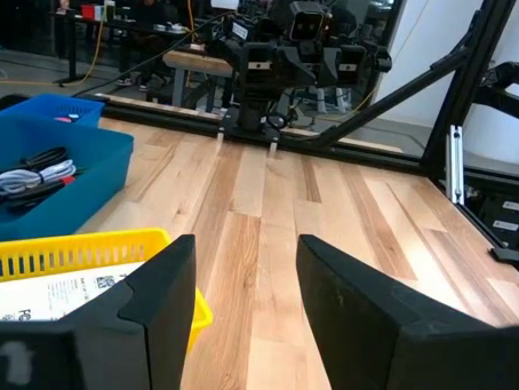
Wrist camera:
Question: In gripper-forward terms, how far away is the yellow bin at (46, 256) from the tips?
Answer: 0.148 m in the pointing direction.

Question: From the wrist camera's point of view, how high or low is the yellow bin relative to the gripper's aim?
Answer: A correction of 0.089 m down.

Question: What side-to-side motion aligns the claw with the yellow bin?
Answer: 0.139 m to the left to line up with the yellow bin.

